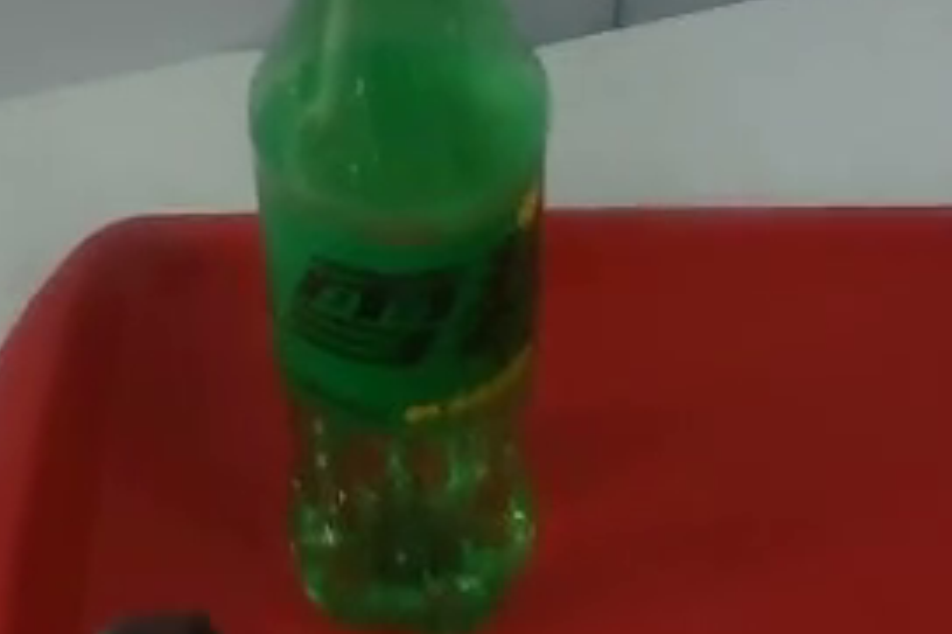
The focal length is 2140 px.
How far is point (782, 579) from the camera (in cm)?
53.7
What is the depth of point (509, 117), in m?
0.42
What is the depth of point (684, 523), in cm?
55.0
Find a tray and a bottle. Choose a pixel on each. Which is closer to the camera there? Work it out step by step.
Tray: at (946, 618), depth ≈ 52.7 cm
Bottle: at (393, 89), depth ≈ 41.1 cm
Compare the depths: 41.1 < 52.7
Answer: bottle
